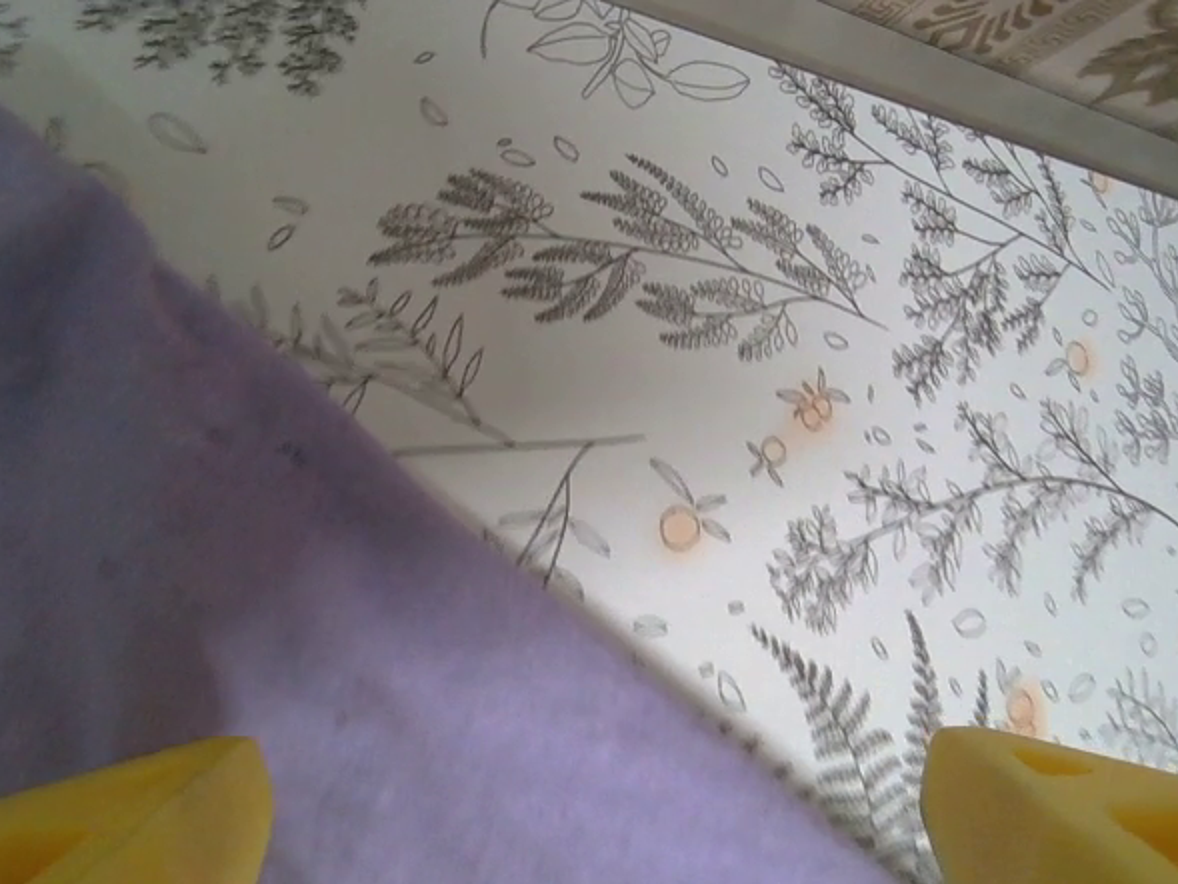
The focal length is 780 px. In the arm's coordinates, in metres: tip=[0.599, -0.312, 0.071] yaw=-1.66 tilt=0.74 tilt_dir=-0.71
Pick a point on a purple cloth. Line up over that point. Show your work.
Purple cloth: at (237, 601)
Where the gripper would land: (486, 720)
Offset right in the picture ~ -0.038 m
Offset up in the picture ~ 0.021 m
Picture right, in the arm's axes = (cos(yaw), sin(yaw)) = (cos(-1.66), sin(-1.66)) = (-0.089, -0.996)
Picture up, in the arm's axes = (-sin(yaw), cos(yaw)) = (0.996, -0.089)
Move = offset right * picture right + offset up * picture up = -0.038 * (-0.089, -0.996) + 0.021 * (0.996, -0.089) = (0.024, 0.036) m
New position = tip + move = (0.599, -0.312) + (0.024, 0.036) = (0.623, -0.276) m
Distance to move = sqrt(0.024**2 + 0.036**2) = 0.043 m
Already lined up (within 0.02 m)? 0.043 >= 0.02, so no
